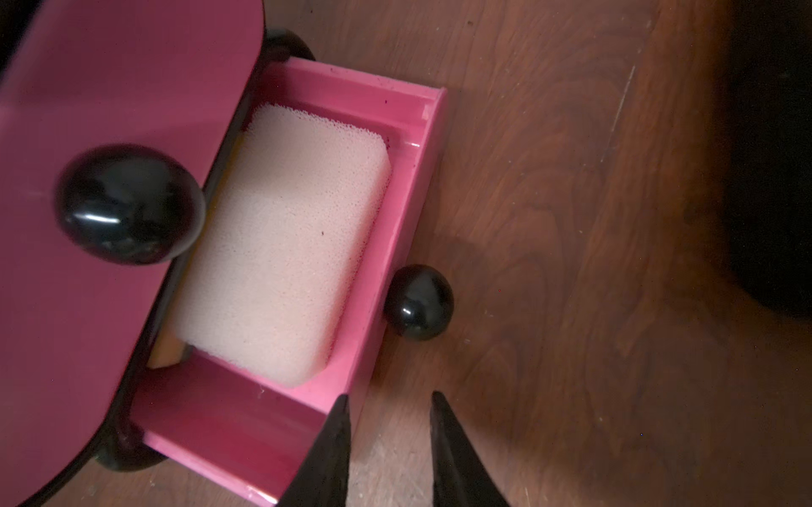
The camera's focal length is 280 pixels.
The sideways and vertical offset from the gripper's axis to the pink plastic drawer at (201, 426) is 8.0 cm to the left and 2.8 cm down.
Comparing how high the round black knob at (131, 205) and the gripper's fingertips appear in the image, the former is higher.
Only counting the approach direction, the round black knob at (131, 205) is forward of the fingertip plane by 0.6 cm.
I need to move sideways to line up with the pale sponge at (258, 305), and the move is 5.9 cm to the left.
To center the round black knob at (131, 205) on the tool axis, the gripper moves 6.6 cm to the left and 6.5 cm up.
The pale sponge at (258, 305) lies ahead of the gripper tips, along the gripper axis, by 3.8 cm.
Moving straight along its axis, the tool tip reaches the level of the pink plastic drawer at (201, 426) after 1.2 cm.
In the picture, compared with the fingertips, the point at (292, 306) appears higher.
